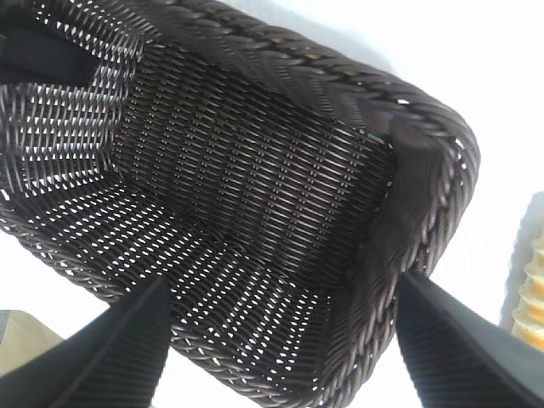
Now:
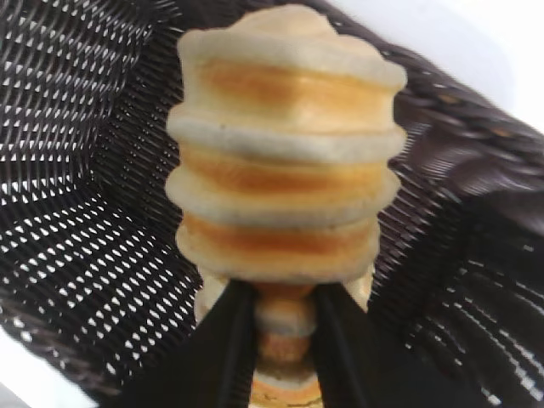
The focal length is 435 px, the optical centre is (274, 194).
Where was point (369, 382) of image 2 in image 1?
on the gripper
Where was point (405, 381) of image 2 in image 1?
on the gripper
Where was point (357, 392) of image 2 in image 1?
on the gripper
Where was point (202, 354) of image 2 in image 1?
on the gripper
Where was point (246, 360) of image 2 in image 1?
on the gripper
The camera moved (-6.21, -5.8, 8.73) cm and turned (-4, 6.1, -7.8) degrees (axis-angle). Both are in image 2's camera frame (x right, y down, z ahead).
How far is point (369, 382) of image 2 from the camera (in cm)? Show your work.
In image 1: it moves with the camera, so can't triangulate
Depth by eye: about 6.9 cm
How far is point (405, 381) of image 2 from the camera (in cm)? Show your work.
In image 1: it moves with the camera, so can't triangulate
Depth by eye: about 6.9 cm
